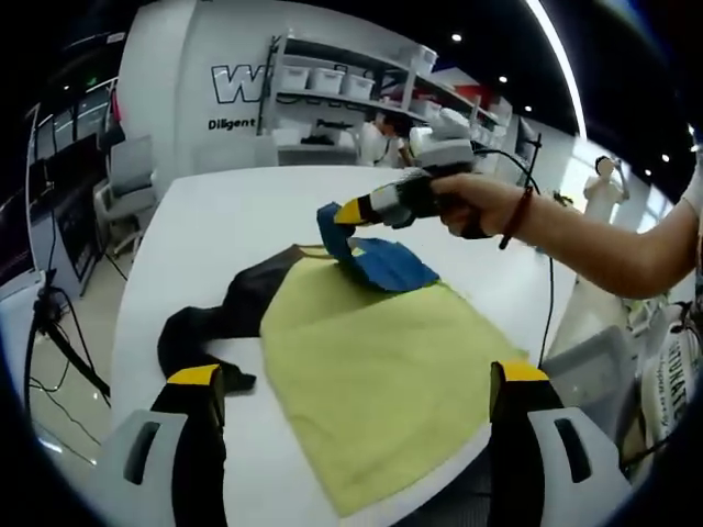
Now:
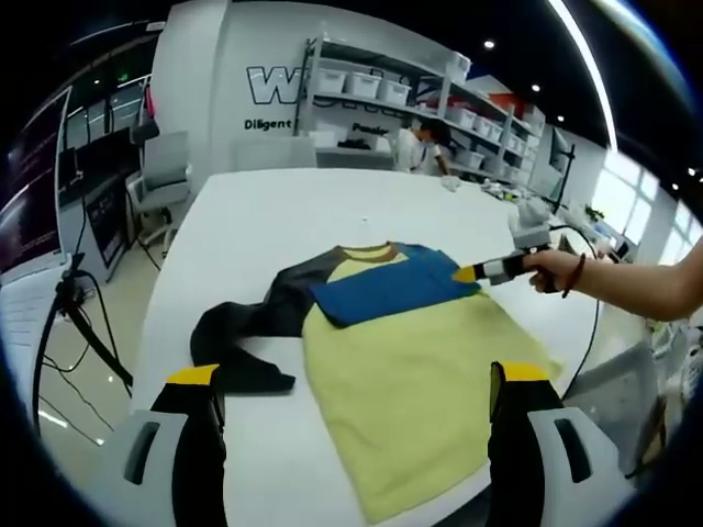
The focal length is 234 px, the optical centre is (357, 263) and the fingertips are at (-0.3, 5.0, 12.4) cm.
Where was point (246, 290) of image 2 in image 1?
[206, 294]
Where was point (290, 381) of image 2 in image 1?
[251, 380]
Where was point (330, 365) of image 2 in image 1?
[289, 362]
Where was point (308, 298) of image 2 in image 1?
[265, 297]
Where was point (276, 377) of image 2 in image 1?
[237, 377]
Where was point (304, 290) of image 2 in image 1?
[261, 290]
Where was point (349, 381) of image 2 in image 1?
[309, 378]
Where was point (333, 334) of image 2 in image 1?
[292, 332]
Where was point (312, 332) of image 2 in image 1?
[270, 331]
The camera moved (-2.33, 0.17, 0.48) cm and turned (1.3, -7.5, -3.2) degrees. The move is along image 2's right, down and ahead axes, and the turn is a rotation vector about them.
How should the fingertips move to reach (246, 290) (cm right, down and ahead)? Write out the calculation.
Same point in image 1: (206, 294)
Lens distortion: too large to triangulate
Depth by eye ≈ 33.4 cm
Right of the camera ≈ -17.3 cm
Down from the camera ≈ 4.2 cm
From the fingertips = (right, down, depth) - fingertips = (-17.3, 4.2, 33.4) - (-0.3, 5.0, 12.4) = (-17.0, -0.8, 21.0) cm
If I closed now, would that point be between the fingertips? no
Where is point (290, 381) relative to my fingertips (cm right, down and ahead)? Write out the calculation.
Same point in image 1: (251, 380)
Lens distortion: too large to triangulate
Depth by eye ≈ 22.4 cm
Right of the camera ≈ -7.3 cm
Down from the camera ≈ 12.9 cm
From the fingertips = (right, down, depth) - fingertips = (-7.3, 12.9, 22.4) - (-0.3, 5.0, 12.4) = (-7.0, 7.9, 10.0) cm
If I closed now, would that point be between the fingertips? no
